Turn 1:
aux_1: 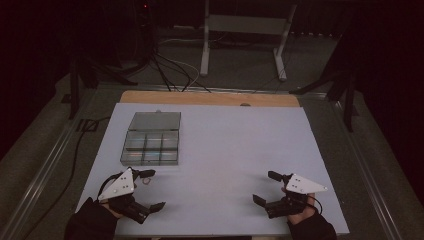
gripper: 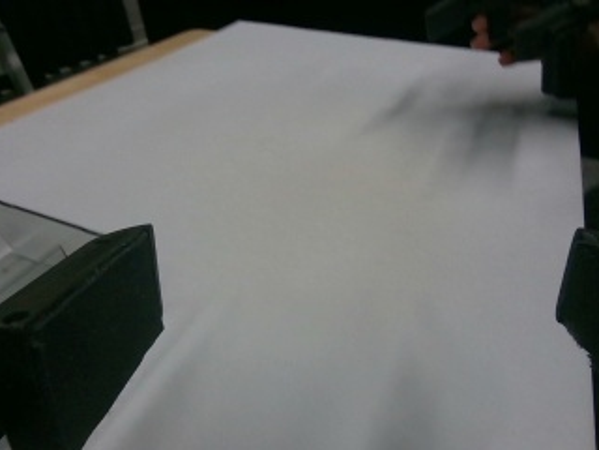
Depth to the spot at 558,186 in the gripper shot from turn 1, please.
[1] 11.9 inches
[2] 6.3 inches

[1] 11.9 inches

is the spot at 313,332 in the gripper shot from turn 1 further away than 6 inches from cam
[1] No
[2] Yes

[2] Yes

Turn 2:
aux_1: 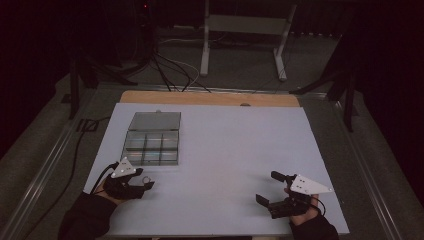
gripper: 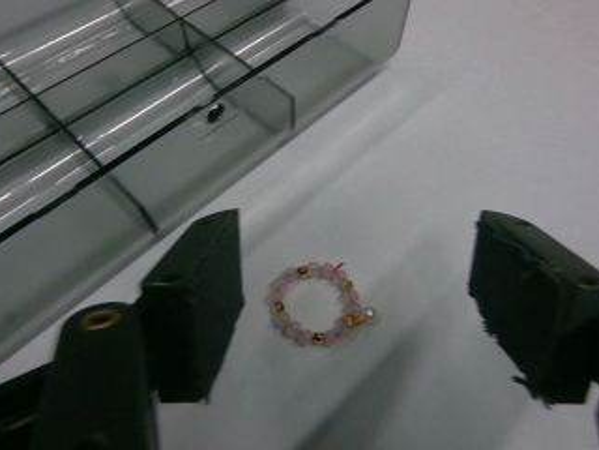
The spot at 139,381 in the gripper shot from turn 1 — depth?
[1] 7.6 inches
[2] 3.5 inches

[1] 7.6 inches

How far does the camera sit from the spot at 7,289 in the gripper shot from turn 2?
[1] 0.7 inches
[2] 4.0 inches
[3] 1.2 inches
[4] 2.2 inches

[2] 4.0 inches

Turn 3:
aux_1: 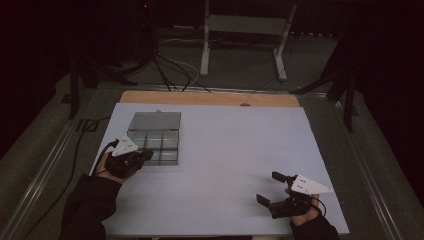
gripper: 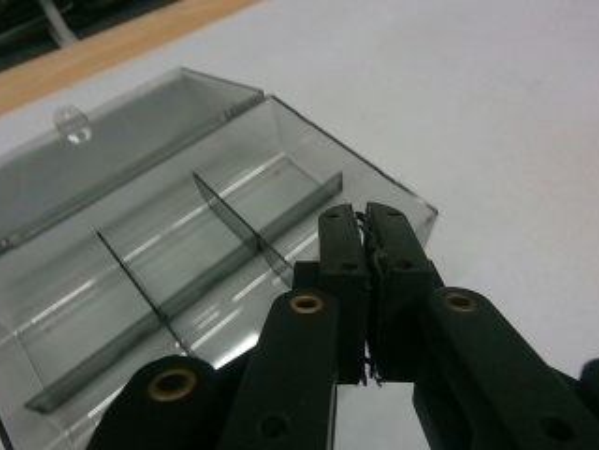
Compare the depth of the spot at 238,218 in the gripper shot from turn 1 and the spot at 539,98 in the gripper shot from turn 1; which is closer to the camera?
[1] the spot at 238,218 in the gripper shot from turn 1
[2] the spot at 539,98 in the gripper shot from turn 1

[1] the spot at 238,218 in the gripper shot from turn 1

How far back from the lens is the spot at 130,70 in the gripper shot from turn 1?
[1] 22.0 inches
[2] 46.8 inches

[1] 22.0 inches

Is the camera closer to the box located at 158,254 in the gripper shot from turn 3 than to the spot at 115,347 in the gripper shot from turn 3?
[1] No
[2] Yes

[1] No

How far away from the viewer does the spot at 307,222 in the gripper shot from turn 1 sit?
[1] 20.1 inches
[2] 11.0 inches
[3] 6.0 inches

[2] 11.0 inches

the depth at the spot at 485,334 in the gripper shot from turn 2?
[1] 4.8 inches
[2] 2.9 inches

[1] 4.8 inches

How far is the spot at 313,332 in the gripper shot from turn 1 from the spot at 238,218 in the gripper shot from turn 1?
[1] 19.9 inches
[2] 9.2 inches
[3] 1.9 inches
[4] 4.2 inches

[4] 4.2 inches

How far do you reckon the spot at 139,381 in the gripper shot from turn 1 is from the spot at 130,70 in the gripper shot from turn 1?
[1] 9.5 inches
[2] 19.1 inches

[2] 19.1 inches

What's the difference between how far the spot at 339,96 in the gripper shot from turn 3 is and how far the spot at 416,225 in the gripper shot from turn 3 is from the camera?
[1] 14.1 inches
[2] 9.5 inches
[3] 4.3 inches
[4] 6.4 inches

[3] 4.3 inches

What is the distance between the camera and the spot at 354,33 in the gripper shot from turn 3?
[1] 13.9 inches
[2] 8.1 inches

[1] 13.9 inches

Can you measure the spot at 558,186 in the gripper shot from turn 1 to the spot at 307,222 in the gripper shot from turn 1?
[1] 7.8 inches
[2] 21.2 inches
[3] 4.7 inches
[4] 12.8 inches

[1] 7.8 inches

